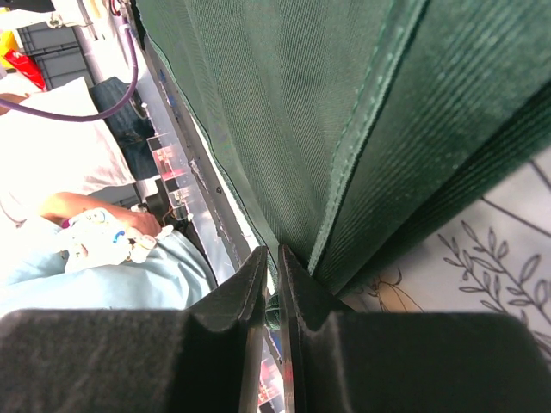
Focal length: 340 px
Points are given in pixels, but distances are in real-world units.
Kindly provide the distance between the point at (311, 301) and the point at (102, 160). Reply in plain English.
Answer:
Best guess: 1176 mm.
How far apart are the point at (274, 195) and the point at (391, 196) in real space, point to point? Reply in plain English.
Answer:
Looks like 74 mm.
Between the point at (168, 324) and the point at (391, 196), which is further from where the shot was taken? Reply in plain English.
Answer:
The point at (391, 196), I'd say.
Guess how far the point at (274, 195) is from the lens. Reply in plain English.
Answer:
That's 139 mm.
For this photo, is the point at (311, 301) or the point at (170, 232) closer to the camera? Reply in plain English.
Answer:
Pretty sure it's the point at (311, 301).
Between the point at (102, 160) and the point at (77, 232), which is at greater depth? Reply in plain English.
Answer:
The point at (102, 160), it's more distant.
